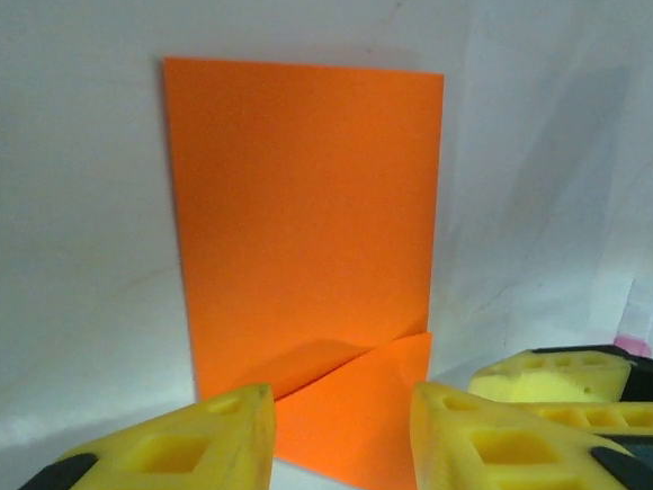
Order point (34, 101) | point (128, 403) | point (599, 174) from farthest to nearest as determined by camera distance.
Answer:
point (599, 174) > point (128, 403) > point (34, 101)

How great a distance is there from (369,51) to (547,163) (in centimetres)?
15.0

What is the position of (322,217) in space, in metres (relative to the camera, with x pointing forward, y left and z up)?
(0.147, 0.001, 0.009)

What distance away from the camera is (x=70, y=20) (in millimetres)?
93

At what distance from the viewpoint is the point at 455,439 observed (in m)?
0.07

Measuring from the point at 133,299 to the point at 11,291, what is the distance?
0.084 ft

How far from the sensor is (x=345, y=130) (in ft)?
0.48

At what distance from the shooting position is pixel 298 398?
0.15m

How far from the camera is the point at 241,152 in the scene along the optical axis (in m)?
0.12

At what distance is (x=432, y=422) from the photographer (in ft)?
0.24

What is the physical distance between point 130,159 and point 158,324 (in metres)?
0.04

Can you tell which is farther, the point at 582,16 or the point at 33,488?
the point at 582,16

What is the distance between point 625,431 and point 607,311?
0.27m

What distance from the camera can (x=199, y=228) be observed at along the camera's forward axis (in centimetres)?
12.0

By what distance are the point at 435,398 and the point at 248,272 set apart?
2.75 inches

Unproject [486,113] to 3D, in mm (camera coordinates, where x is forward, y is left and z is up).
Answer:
(198, -73, 60)

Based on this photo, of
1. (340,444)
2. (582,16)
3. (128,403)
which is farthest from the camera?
(582,16)

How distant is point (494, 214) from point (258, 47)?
0.482ft

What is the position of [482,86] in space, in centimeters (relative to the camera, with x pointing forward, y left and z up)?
(19.2, -6.9, 7.0)

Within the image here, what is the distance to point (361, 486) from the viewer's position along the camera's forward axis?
18.5 centimetres

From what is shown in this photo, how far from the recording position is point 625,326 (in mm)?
392

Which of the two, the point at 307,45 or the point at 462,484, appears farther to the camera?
the point at 307,45

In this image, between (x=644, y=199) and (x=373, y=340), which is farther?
(x=644, y=199)
